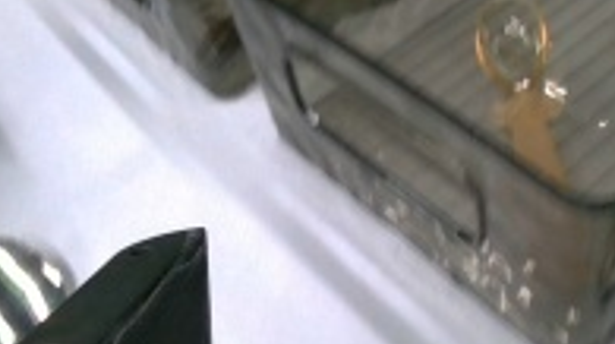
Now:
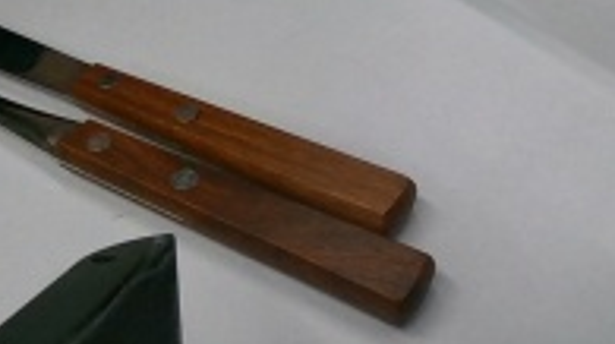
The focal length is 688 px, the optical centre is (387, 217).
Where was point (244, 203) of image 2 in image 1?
out of view
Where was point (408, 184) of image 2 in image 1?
out of view
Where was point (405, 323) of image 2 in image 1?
out of view
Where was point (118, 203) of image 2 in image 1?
out of view
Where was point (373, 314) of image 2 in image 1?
out of view
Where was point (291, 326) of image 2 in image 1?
out of view
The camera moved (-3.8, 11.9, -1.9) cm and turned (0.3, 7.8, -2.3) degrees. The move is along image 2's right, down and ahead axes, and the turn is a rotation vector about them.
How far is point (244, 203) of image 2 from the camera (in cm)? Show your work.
In image 1: out of view, so can't triangulate
Depth ≈ 15.4 cm
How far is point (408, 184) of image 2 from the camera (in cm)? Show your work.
In image 1: out of view, so can't triangulate
Depth ≈ 15.6 cm
